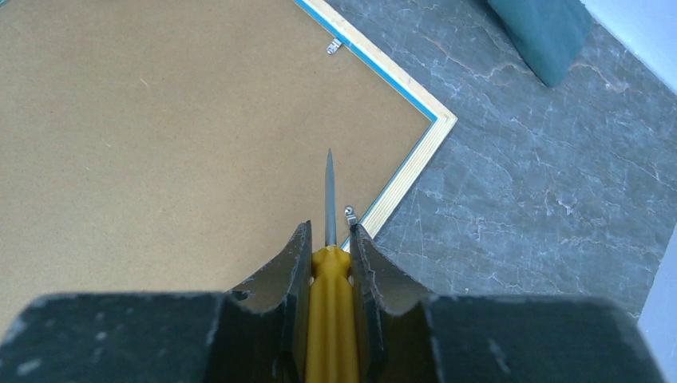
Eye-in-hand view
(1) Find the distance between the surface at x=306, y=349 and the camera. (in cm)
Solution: 8.6 centimetres
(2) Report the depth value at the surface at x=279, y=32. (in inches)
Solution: 11.6 inches
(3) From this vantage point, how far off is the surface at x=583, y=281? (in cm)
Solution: 34.2 centimetres
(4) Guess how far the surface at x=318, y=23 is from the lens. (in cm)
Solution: 30.5 centimetres
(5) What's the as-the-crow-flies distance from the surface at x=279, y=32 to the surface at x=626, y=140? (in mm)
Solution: 394 millimetres
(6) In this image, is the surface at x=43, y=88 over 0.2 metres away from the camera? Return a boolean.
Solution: true
